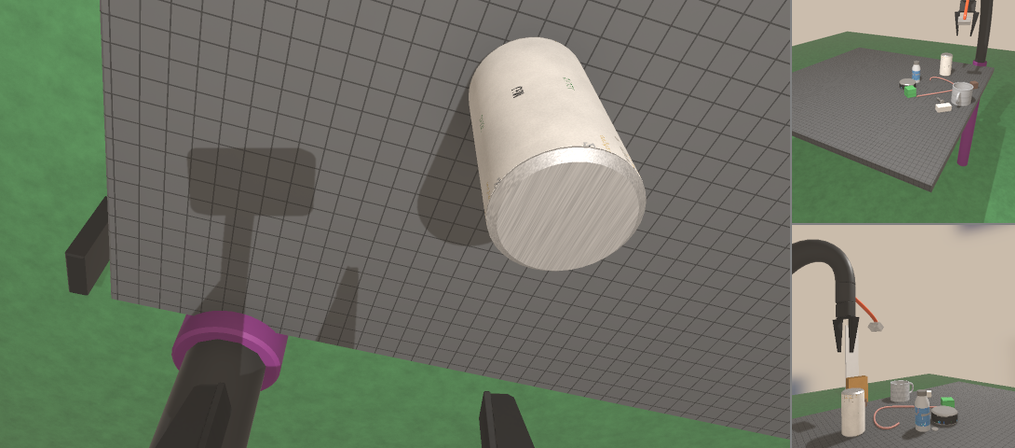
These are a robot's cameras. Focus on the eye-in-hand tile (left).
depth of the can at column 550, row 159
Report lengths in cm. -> 22.5 cm
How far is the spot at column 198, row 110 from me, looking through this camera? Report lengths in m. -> 0.351 m
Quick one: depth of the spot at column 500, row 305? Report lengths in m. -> 0.450 m
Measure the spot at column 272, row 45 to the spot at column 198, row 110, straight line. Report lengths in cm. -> 6.6 cm
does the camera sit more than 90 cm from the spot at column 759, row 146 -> No
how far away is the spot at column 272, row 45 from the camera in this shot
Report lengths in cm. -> 32.4 cm
